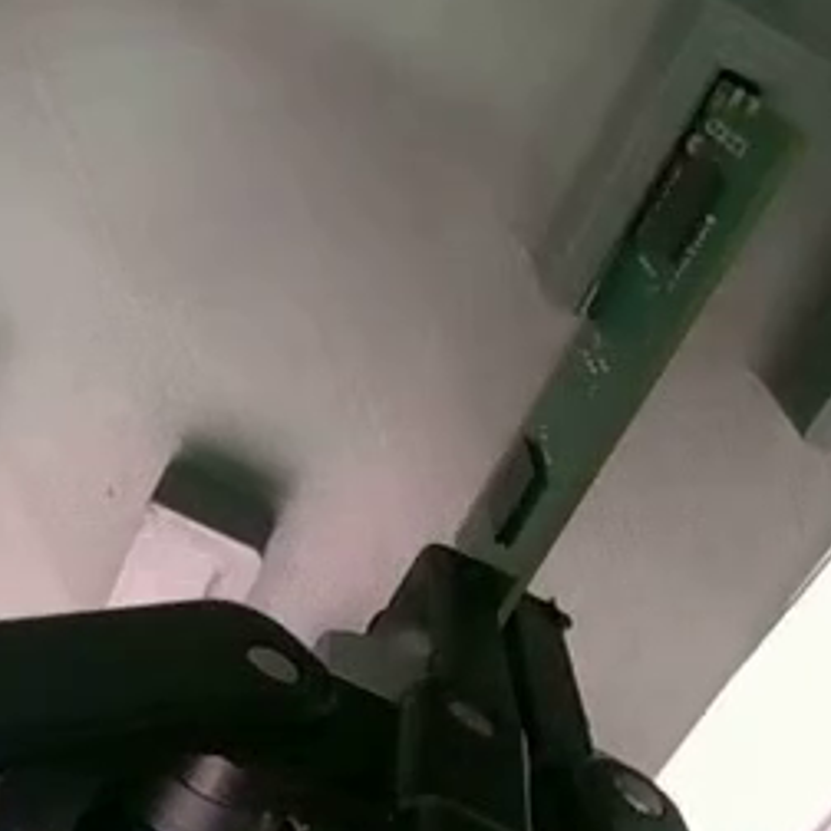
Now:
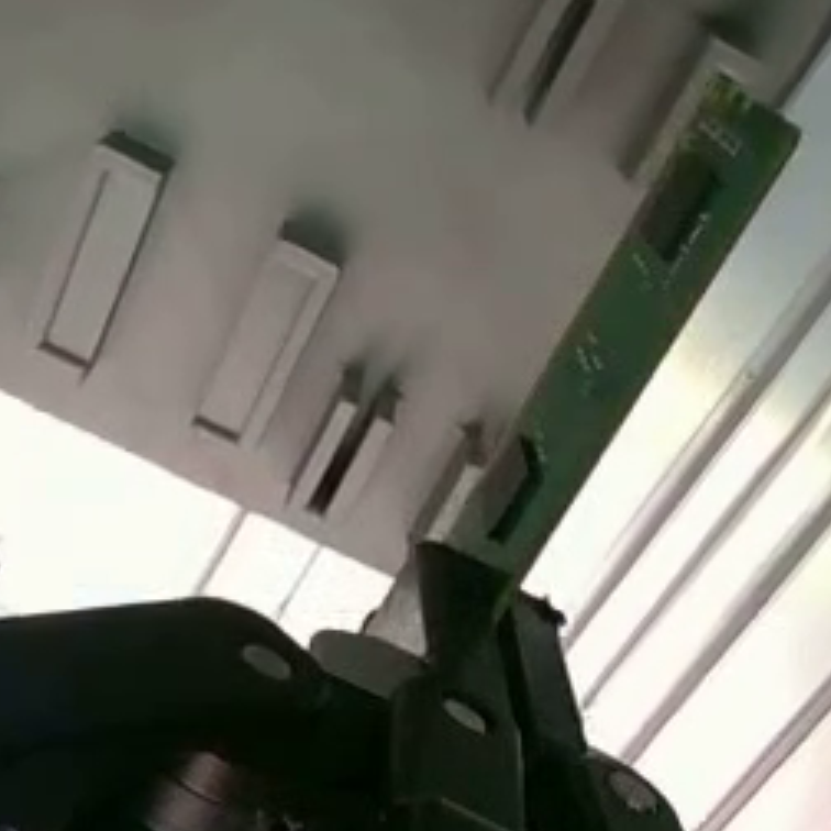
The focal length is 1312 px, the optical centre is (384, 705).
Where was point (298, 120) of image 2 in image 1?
[186, 292]
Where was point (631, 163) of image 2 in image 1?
[791, 375]
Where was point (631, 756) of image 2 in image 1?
out of view
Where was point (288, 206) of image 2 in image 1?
[175, 433]
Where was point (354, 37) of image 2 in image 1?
[283, 148]
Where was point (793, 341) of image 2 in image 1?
out of view
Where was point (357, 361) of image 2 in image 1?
hidden
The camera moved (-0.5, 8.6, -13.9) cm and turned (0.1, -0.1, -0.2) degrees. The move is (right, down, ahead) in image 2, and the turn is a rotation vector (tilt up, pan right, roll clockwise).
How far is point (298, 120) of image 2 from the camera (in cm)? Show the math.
Same point in image 1: (186, 292)
Lens distortion: small
With the camera's turn undone = (186, 292) rotated by (-0.1, 0.1, 0.2) degrees = (190, 294)
Disparity in y = 294 - 120 = 174 px
Pixels from centre = 294 - 705 = -411 px
Depth = (focal length · move down - pixels from centre · move ahead) / disparity = (1312 · 8.6 - (-411) · (-13.9)) / 174 = (11283.2 - 5712.9) / 174 = 5570.3 / 174 = 32.0 cm
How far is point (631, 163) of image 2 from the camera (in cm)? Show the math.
Same point in image 1: (791, 375)
Lens distortion: small
With the camera's turn undone = (791, 375) rotated by (-0.1, 0.1, 0.2) degrees = (794, 379)
Disparity in y = 379 - 163 = 216 px
Pixels from centre = 379 - 705 = -326 px
Depth = (focal length · move down - pixels from centre · move ahead) / disparity = (1312 · 8.6 - (-326) · (-13.9)) / 216 = (11283.2 - 4531.4) / 216 = 6751.8 / 216 = 31.3 cm
